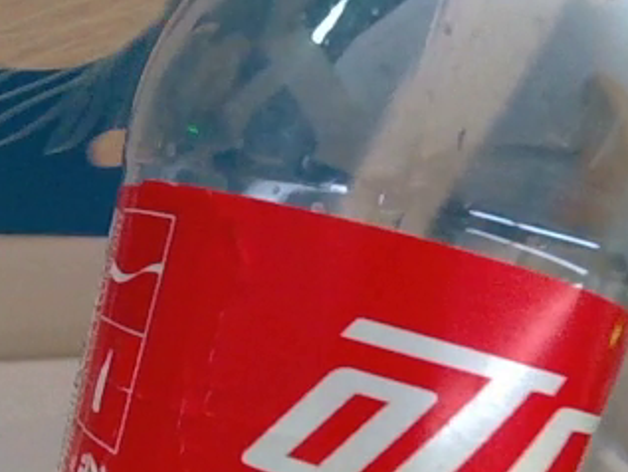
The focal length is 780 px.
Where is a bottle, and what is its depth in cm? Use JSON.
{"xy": [407, 199], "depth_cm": 6.6}
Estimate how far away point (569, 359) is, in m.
0.066
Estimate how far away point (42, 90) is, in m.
0.541
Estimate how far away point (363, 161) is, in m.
0.066
